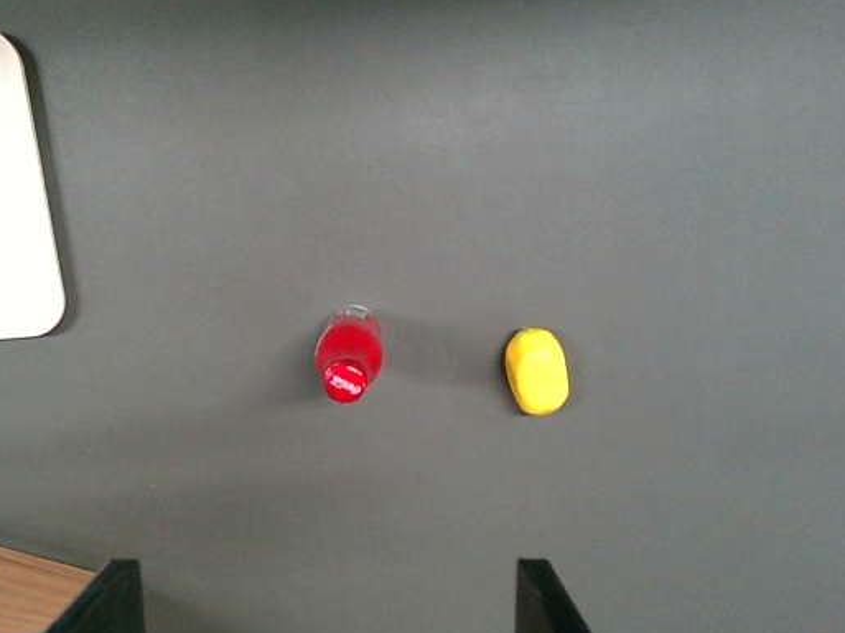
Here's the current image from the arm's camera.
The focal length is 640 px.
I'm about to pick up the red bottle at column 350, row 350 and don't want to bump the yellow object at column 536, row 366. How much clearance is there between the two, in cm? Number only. 11.8
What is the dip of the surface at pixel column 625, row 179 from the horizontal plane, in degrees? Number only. 0
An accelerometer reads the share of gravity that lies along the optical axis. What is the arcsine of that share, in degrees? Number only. 81
